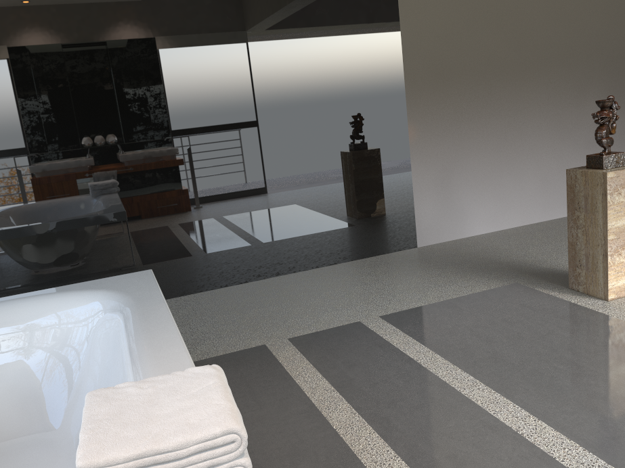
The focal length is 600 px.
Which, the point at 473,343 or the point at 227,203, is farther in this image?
the point at 227,203

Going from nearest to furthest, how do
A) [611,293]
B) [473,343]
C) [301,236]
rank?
[473,343] < [611,293] < [301,236]

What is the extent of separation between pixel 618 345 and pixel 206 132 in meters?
2.79

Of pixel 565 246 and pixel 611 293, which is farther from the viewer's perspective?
pixel 565 246

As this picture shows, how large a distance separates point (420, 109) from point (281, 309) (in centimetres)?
197

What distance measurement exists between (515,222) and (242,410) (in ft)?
11.1

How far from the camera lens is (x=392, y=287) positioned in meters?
3.85

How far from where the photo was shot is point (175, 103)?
3.98 meters

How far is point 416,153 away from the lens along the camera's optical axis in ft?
15.3

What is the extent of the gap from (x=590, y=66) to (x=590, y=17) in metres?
0.40

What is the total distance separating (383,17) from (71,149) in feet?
7.75

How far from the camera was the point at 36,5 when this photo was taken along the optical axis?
362 cm

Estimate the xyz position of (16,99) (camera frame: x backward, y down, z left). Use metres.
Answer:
(-3.67, -0.82, 1.79)

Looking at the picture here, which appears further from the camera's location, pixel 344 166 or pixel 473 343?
pixel 344 166

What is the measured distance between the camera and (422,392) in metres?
2.45

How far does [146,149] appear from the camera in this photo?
156 inches

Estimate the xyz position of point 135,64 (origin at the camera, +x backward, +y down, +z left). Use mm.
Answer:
(-3861, -1084, 1134)

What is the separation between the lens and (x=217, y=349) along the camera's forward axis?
317cm

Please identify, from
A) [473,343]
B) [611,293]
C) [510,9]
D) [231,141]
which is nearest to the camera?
[473,343]

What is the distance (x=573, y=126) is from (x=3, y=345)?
4.61 metres

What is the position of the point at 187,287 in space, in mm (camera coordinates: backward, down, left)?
(-4206, 376, 874)

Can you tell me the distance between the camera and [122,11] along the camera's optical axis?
3.79 meters

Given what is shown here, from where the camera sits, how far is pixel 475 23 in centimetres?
465
